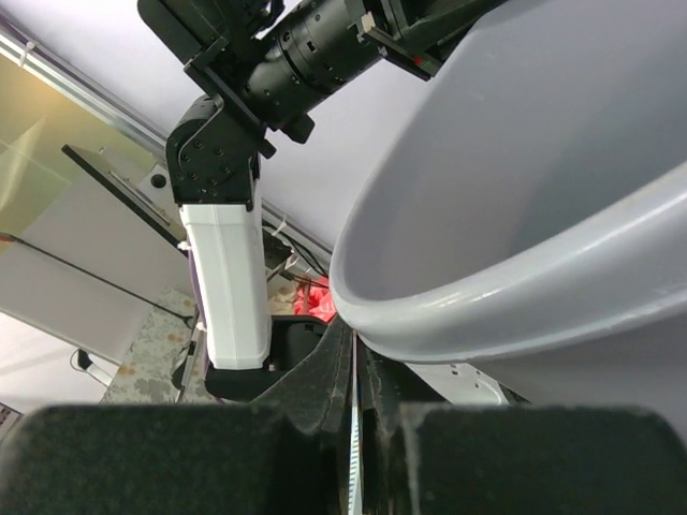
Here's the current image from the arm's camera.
- Give me the range from the camera to the surface at (125, 325).
- I'd say 2.11 m.
- Q: distance between the surface at (412, 78) and the surface at (144, 379)?
- About 1.87 m.
- Quick one: depth of the surface at (412, 78)?
- The surface at (412, 78) sits about 0.60 m away.
- From where this photo was taken, how far away is the surface at (61, 264)?
- Maybe 2.08 m.
- Camera-wise, the surface at (177, 280) or the surface at (298, 174), which is closer?
- It looks like the surface at (298, 174) is nearer.
- What distance separates the surface at (274, 292) from the camera?
- Depth: 0.93 m.
- Distance of the surface at (144, 379) from the lens?
- About 2.02 m from the camera.
- How far apart, point to point, are the surface at (274, 292) and the surface at (298, 174)?
- roughly 0.28 m
